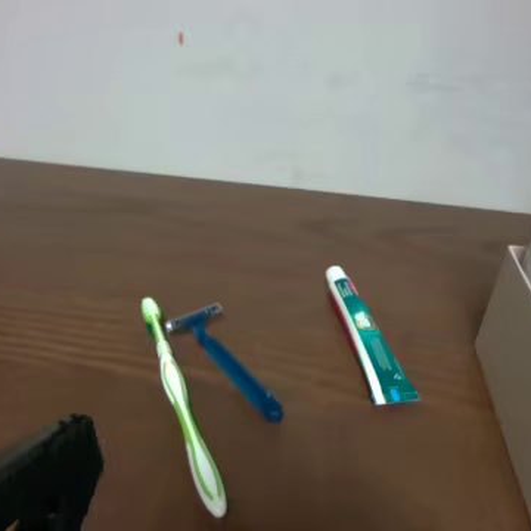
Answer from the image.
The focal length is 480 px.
Q1. In a coordinate system for this image where y increases upward, would the toothbrush located at (204,472) get a higher y value than the blue razor located at (195,322)?
A1. no

Q2. If the photo were rotated 90 degrees counterclockwise, would the blue razor located at (195,322) appear above or below the toothpaste located at (388,382)?
A2. below

Q3. Which of the toothpaste located at (388,382) or the toothbrush located at (204,472) survives longer if the picture is cropped downward from its top?
A3. the toothbrush

Q4. Would a gripper nudging the toothpaste located at (388,382) straight to the image's closest side edge push it left or right?
A4. right

Q5. Suppose both were swapped for identical balls at the same spots. Which ball would appear larger, the blue razor located at (195,322) or the toothbrush located at (204,472)?
A5. the toothbrush

